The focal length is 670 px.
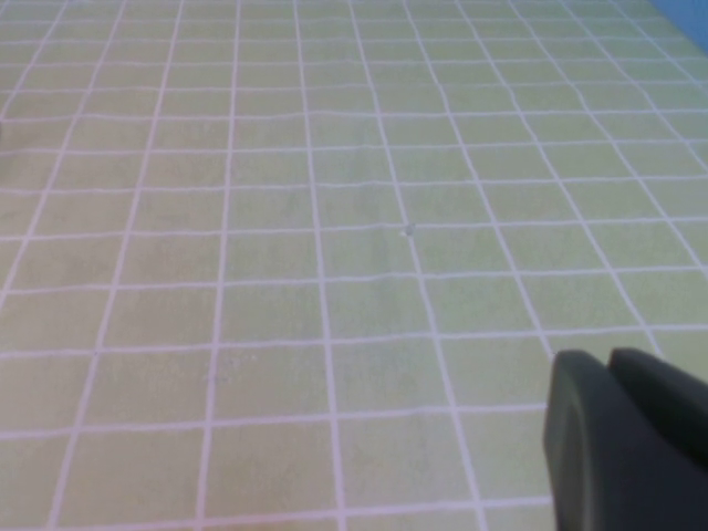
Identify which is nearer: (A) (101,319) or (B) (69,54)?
(A) (101,319)

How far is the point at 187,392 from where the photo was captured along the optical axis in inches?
11.04

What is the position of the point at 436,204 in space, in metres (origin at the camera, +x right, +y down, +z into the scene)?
(0.048, -0.043, 0.382)

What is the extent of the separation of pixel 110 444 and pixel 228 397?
0.158 ft

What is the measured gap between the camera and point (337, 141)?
0.43 m

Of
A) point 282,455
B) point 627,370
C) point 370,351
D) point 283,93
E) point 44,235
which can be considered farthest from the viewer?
point 283,93

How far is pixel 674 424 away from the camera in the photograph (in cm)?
9.0

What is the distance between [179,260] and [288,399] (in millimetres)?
104

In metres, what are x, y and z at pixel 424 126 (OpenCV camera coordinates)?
(0.048, -0.101, 0.443)

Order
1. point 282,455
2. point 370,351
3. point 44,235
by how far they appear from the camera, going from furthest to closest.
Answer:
1. point 44,235
2. point 370,351
3. point 282,455

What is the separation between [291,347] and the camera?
0.30 metres

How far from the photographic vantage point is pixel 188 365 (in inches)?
11.44

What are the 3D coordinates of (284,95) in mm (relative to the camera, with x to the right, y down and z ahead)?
(-47, -128, 467)

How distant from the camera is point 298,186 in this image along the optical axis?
0.39m

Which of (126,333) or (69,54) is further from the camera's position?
(69,54)

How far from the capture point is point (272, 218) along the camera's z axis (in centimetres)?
36.7

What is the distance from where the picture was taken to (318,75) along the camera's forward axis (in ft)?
1.60

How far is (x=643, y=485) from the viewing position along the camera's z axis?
0.248 ft

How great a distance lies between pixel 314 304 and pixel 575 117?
25.0 cm

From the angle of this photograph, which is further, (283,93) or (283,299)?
(283,93)

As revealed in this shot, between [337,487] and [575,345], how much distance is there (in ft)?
0.43

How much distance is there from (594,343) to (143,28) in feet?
1.40

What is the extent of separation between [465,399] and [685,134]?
10.96 inches
